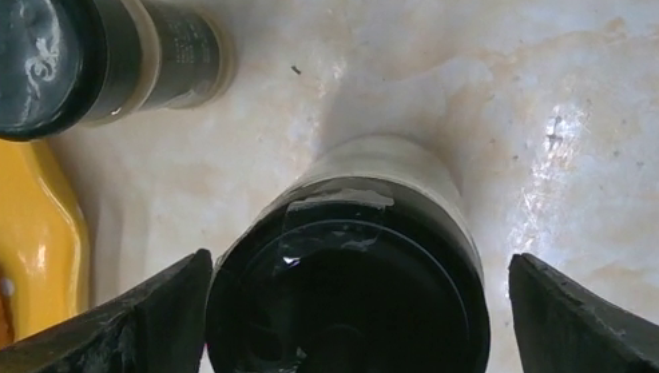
Ranking the point at (444, 372) and the point at (42, 345) by distance from the camera, which comes out farther? Answer in a sentence.

The point at (444, 372) sits farther back.

How far back from the lens is the point at (603, 223)? Tell me briefly.

Estimated at 8.6in.

Along the viewing direction, how far away is the point at (276, 354)? Tell me briefly.

Roughly 4.8in from the viewpoint.

What distance is the point at (96, 95) from the camera at? Answer in a sentence.

The point at (96, 95) sits about 5.1in away.

